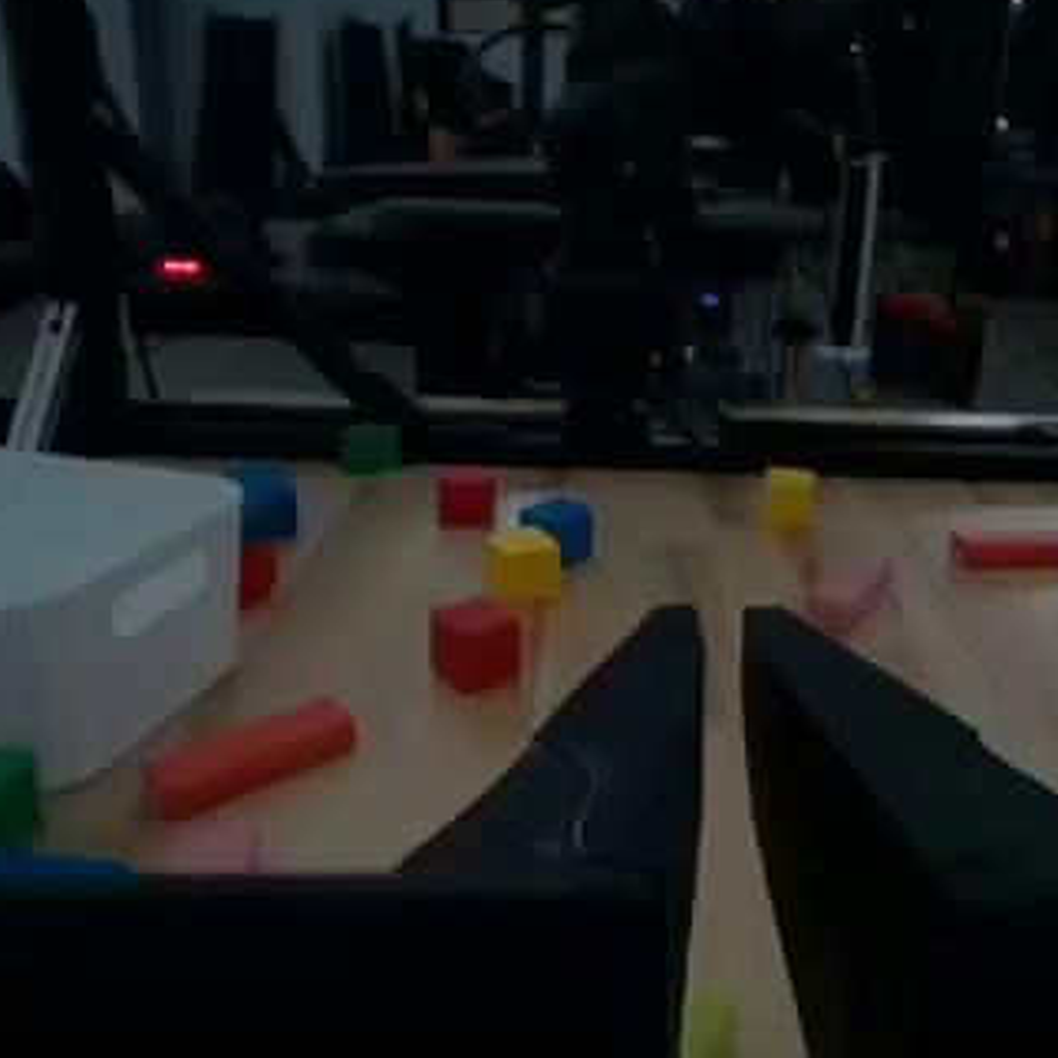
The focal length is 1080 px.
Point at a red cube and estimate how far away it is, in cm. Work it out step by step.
Pixel: (476, 634)
Edges: (477, 598), (477, 690)
Span in the image = 690 − 598 = 92 px
Real span ≈ 4.0 cm
Depth = focal length × real span / span in the image = 1080 × 4.0 / 92 = 47.0 cm
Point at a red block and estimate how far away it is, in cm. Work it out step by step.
Pixel: (301, 739)
Edges: (146, 798), (351, 717)
Span in the image = √((351 − 146)² + (798 − 717)²) = 220 px
Real span ≈ 7.8 cm
Depth = focal length × real span / span in the image = 1080 × 7.8 / 220 = 38.3 cm
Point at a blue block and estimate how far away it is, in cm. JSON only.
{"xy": [558, 515], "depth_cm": 60.0}
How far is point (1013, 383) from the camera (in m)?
4.481
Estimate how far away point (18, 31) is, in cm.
65.7
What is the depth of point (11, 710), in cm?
37.4
